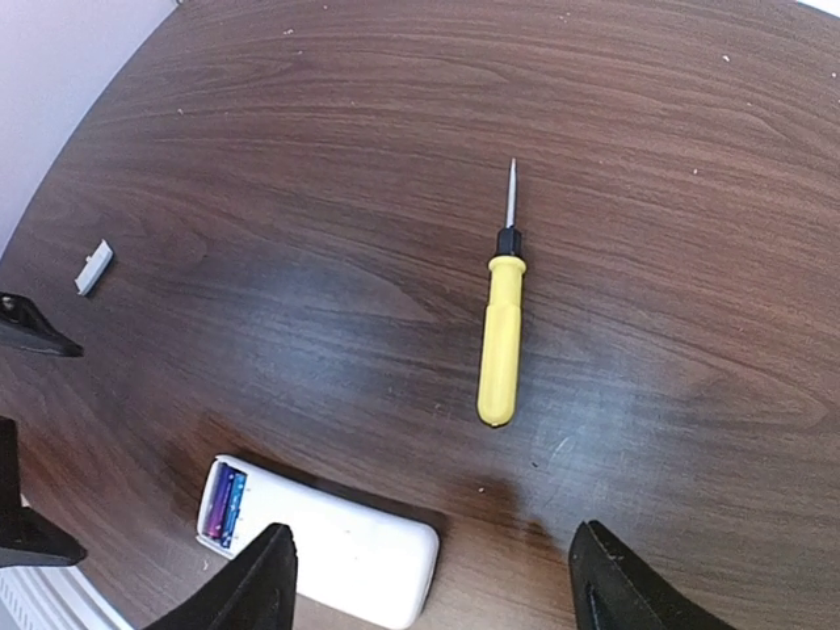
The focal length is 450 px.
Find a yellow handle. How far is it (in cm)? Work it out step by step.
Pixel: (503, 320)
Endpoints: (494, 426), (508, 256)
Apparent span = √((508 − 494)² + (426 − 256)²) = 171 px
Actual span ≈ 8.3 cm
Distance from the camera = focal length × actual span / apparent span = 450 × 8.3 / 171 = 21.8 cm
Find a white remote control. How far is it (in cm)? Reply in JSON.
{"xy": [365, 558], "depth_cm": 18.0}
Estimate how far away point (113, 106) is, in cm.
45.2
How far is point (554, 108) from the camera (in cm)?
27.0
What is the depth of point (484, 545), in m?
0.187
